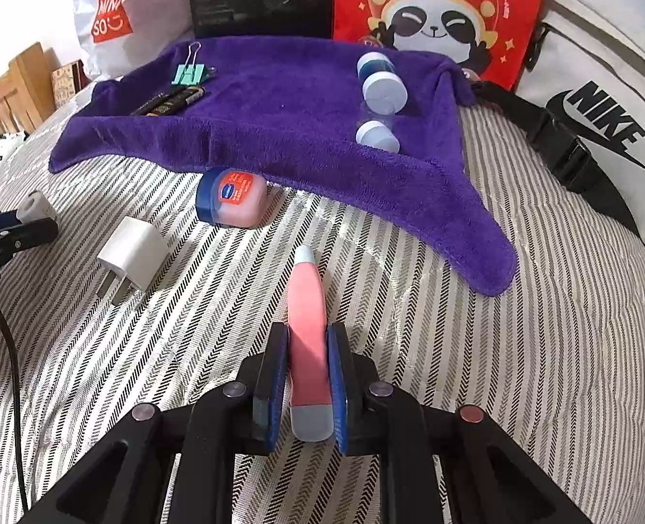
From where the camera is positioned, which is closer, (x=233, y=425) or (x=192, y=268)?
(x=233, y=425)

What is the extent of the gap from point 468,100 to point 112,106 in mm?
370

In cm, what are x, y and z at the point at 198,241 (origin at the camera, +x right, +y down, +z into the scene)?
(-6.8, -1.1, 15.3)

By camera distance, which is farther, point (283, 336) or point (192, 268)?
point (192, 268)

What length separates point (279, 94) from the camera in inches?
9.36

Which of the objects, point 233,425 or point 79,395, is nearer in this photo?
point 233,425

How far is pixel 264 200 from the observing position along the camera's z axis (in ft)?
0.52

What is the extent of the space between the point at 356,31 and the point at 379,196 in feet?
0.83

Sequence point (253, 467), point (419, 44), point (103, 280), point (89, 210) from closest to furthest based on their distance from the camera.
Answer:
point (253, 467) < point (103, 280) < point (89, 210) < point (419, 44)

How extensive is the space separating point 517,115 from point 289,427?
354mm

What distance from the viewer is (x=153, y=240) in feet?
0.42

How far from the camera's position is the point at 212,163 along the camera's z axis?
0.17 m

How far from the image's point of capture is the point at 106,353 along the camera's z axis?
0.11 m

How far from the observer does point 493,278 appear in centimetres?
13.1

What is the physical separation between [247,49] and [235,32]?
7.4 cm

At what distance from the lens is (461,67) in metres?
0.26

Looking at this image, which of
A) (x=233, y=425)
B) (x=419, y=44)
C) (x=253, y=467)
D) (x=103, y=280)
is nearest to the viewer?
(x=233, y=425)

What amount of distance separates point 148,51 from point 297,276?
43.4 cm

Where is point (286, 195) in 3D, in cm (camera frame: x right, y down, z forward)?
(-2.1, -3.9, 17.3)

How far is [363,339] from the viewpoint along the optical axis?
0.416 feet

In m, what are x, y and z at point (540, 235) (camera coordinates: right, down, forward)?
(0.153, -0.017, 0.165)

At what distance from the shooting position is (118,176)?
185mm

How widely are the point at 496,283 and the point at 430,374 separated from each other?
0.186 ft
